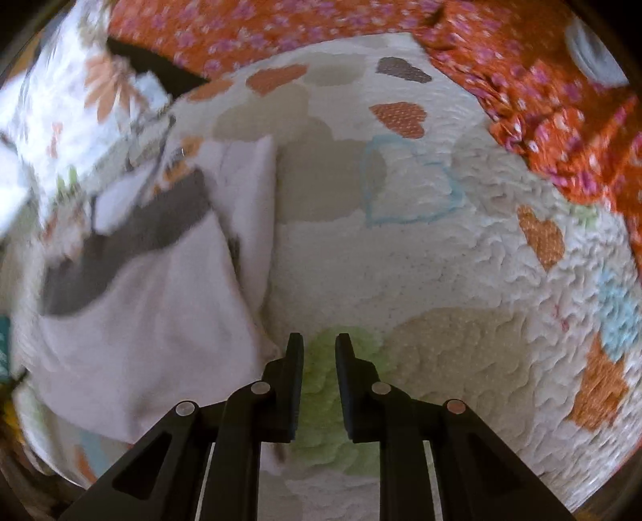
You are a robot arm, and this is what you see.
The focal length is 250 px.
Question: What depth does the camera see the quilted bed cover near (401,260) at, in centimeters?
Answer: 15.4

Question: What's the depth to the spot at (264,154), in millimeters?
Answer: 178

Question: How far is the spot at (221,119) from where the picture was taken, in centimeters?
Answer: 23.2

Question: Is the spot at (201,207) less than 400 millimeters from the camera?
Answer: yes

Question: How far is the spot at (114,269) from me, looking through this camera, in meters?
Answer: 0.169

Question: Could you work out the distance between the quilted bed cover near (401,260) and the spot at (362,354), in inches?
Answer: 2.6

